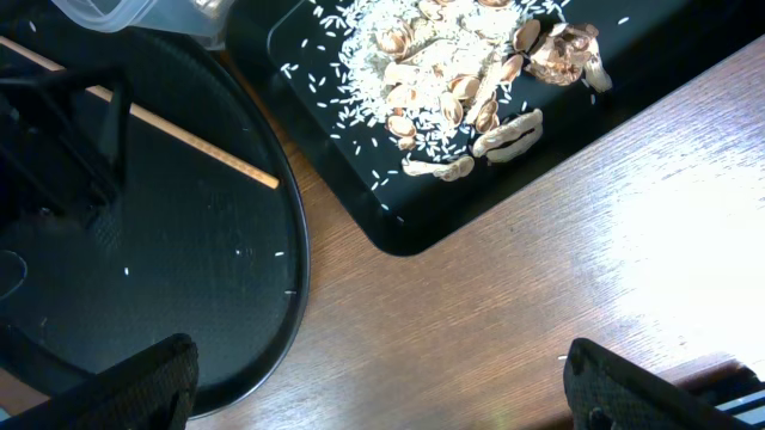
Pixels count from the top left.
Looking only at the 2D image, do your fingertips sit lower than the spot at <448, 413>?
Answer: No.
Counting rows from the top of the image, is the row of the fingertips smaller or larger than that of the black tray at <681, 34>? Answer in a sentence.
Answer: The row number is larger for the fingertips.
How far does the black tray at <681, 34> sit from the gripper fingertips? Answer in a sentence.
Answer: Distance is 26.8 centimetres.
